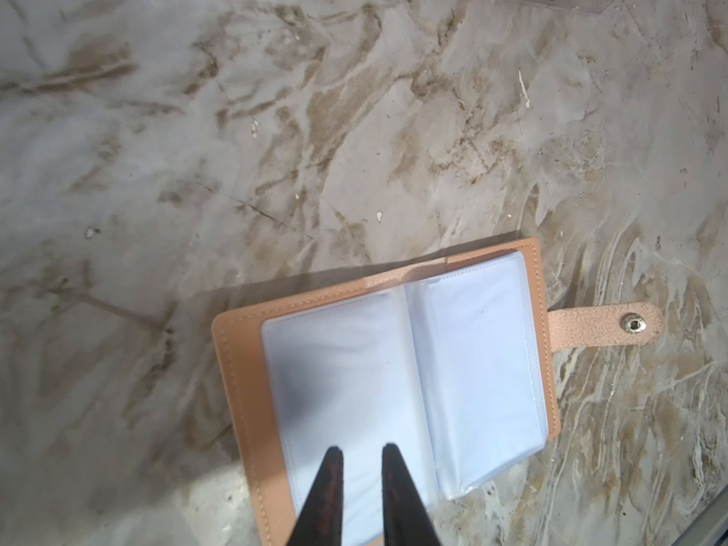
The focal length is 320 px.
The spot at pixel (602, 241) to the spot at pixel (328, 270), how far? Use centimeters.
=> My estimate is 17.4 centimeters.
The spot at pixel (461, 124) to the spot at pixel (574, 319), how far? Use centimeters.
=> My estimate is 11.5 centimeters.
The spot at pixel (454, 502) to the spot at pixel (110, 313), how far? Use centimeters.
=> My estimate is 16.6 centimeters.
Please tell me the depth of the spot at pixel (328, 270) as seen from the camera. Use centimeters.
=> Maybe 13.1 centimeters.
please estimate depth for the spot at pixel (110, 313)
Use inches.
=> Roughly 4.1 inches.
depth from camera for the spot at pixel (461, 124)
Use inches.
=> I'd say 6.2 inches.
